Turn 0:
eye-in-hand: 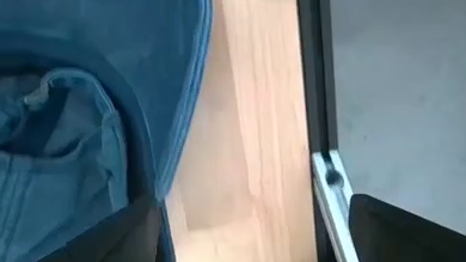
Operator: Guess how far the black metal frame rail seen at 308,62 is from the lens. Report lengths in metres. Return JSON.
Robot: {"value_m": 0.250}
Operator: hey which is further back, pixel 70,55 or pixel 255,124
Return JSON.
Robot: {"value": "pixel 255,124"}
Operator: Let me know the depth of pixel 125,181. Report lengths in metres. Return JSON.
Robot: {"value_m": 0.213}
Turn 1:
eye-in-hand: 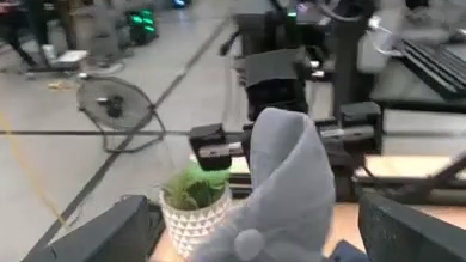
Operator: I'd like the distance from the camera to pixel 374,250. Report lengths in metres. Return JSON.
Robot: {"value_m": 0.098}
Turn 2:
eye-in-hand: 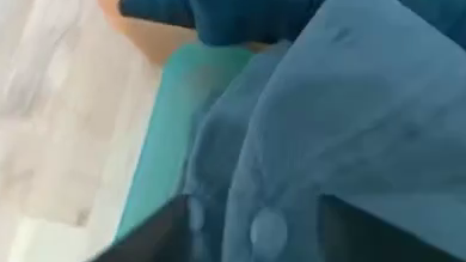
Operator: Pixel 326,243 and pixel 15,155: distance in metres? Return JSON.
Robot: {"value_m": 0.247}
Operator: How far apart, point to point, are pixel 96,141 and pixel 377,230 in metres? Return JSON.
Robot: {"value_m": 0.228}
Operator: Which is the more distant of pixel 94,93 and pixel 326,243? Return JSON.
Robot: {"value": "pixel 94,93"}
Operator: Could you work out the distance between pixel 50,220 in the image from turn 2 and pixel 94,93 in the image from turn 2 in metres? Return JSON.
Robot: {"value_m": 0.094}
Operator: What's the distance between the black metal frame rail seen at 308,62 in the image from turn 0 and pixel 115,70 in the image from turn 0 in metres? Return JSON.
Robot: {"value_m": 0.120}
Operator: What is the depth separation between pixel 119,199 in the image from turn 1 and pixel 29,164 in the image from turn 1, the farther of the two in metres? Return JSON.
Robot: {"value_m": 0.464}
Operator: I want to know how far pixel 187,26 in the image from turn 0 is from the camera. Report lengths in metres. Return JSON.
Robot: {"value_m": 0.203}
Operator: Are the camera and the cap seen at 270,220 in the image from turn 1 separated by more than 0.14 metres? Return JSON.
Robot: {"value": true}
